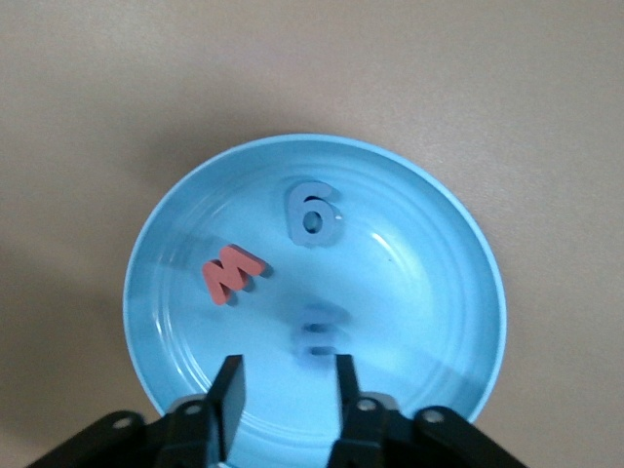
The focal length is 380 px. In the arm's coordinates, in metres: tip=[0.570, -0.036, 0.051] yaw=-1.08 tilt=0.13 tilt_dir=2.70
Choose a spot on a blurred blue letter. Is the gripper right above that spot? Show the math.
Blurred blue letter: at (321, 332)
Going straight down, the gripper lands at: (303, 323)
Error right in the picture ≈ 0.010 m
Error up in the picture ≈ -0.005 m
Picture right, in the arm's axes = (cos(yaw), sin(yaw)) = (cos(-1.08), sin(-1.08)) = (0.471, -0.882)
Picture up, in the arm's axes = (-sin(yaw), cos(yaw)) = (0.882, 0.471)
Move = error right × picture right + error up × picture up = 0.010 × (0.471, -0.882) + (-0.005) × (0.882, 0.471) = (0.000, -0.011) m
Target = tip + move = (0.570, -0.036) + (0.000, -0.011) = (0.570, -0.047) m
Distance to move = √(0.000² + (-0.011)²) = 0.011 m
Lined up (within 0.02 m)? 0.011 < 0.02, so yes
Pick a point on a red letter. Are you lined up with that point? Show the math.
Red letter: at (235, 274)
Going straight down, the gripper lands at: (303, 323)
Error right in the picture ≈ -0.036 m
Error up in the picture ≈ 0.031 m
Picture right, in the arm's axes = (cos(yaw), sin(yaw)) = (cos(-1.08), sin(-1.08)) = (0.471, -0.882)
Picture up, in the arm's axes = (-sin(yaw), cos(yaw)) = (0.882, 0.471)
Move = error right × picture right + error up × picture up = -0.036 × (0.471, -0.882) + 0.031 × (0.882, 0.471) = (0.010, 0.046) m
Target = tip + move = (0.570, -0.036) + (0.010, 0.046) = (0.580, 0.010) m
Distance to move = √(0.010² + 0.046²) = 0.047 m
Lined up (within 0.02 m)? 0.047 ≥ 0.02, so no
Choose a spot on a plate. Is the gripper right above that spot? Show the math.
Plate: at (429, 293)
Going straight down, the gripper lands at: (303, 323)
Error right in the picture ≈ 0.068 m
Error up in the picture ≈ 0.019 m
Picture right, in the arm's axes = (cos(yaw), sin(yaw)) = (cos(-1.08), sin(-1.08)) = (0.471, -0.882)
Picture up, in the arm's axes = (-sin(yaw), cos(yaw)) = (0.882, 0.471)
Move = error right × picture right + error up × picture up = 0.068 × (0.471, -0.882) + 0.019 × (0.882, 0.471) = (0.049, -0.051) m
Target = tip + move = (0.570, -0.036) + (0.049, -0.051) = (0.619, -0.087) m
Distance to move = √(0.049² + (-0.051)²) = 0.071 m
Lined up (within 0.02 m)? 0.071 ≥ 0.02, so no
